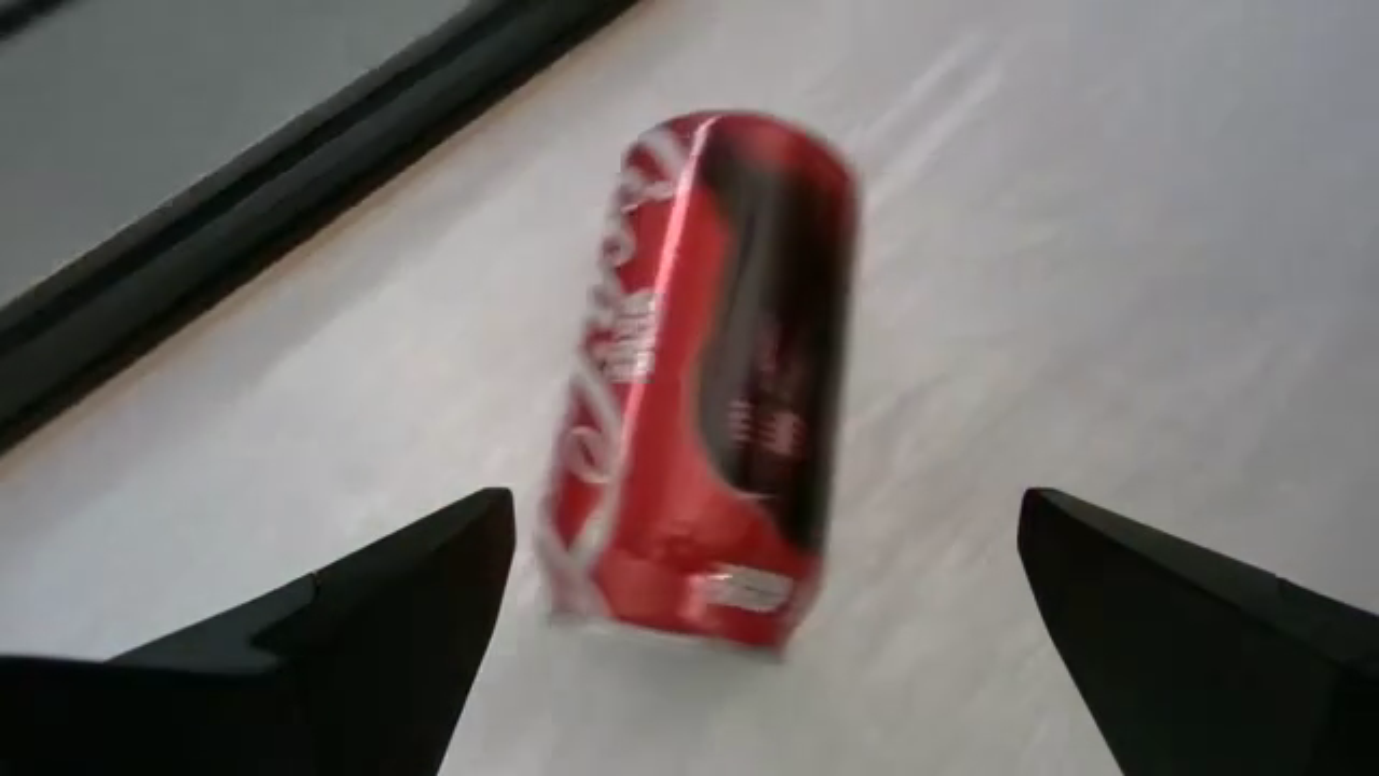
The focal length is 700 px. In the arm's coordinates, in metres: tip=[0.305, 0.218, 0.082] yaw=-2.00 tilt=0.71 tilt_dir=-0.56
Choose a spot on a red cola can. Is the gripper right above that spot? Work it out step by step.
Red cola can: at (681, 535)
Spot straight below the gripper: (736, 539)
Offset right in the picture ≈ -0.010 m
Offset up in the picture ≈ 0.001 m
Picture right, in the arm's axes = (cos(yaw), sin(yaw)) = (cos(-2.00), sin(-2.00)) = (-0.416, -0.909)
Picture up, in the arm's axes = (-sin(yaw), cos(yaw)) = (0.909, -0.416)
Move = offset right × picture right + offset up × picture up = -0.010 × (-0.416, -0.909) + 0.001 × (0.909, -0.416) = (0.005, 0.009) m
Goal = tip + move = (0.305, 0.218) + (0.005, 0.009) = (0.310, 0.227) m
Distance to move = √(0.005² + 0.009²) = 0.010 m
Lined up (within 0.02 m)? 0.010 < 0.02, so yes
